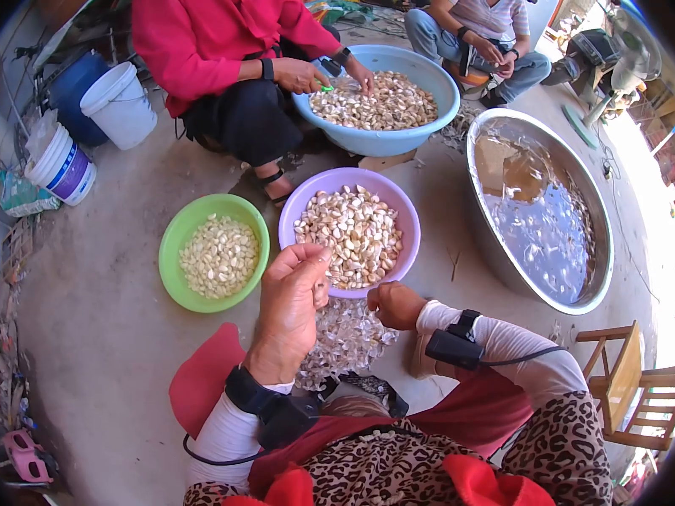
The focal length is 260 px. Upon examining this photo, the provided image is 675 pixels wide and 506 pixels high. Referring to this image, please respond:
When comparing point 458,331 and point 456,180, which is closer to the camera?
point 458,331

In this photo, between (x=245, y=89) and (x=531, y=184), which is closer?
(x=245, y=89)

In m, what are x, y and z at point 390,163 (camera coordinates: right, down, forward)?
(0.180, -0.299, 0.820)

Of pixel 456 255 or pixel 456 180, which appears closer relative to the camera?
pixel 456 255

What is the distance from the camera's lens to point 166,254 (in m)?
0.63

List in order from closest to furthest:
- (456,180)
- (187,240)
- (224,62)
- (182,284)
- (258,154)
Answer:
(224,62)
(258,154)
(182,284)
(187,240)
(456,180)

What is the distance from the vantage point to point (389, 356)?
0.67 metres

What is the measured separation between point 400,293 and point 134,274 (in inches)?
33.32

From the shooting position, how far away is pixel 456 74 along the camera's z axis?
877 mm

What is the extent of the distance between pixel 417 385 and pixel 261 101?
31.26 inches

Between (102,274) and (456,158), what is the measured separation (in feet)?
4.64

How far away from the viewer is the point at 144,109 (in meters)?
0.78

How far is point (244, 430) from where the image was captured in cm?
19.7

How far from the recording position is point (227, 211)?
729mm

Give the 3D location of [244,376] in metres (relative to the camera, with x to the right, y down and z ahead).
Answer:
(-0.085, 0.114, 0.207)

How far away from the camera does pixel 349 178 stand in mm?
730

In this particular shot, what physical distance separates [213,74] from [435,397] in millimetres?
952

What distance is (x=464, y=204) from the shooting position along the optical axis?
2.582ft

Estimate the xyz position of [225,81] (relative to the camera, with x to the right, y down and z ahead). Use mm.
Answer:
(-207, -327, 375)

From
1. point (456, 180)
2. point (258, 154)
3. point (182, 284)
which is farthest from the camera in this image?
point (456, 180)

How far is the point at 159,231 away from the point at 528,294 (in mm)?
1298

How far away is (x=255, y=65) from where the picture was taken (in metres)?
0.40

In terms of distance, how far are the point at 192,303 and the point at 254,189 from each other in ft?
1.37
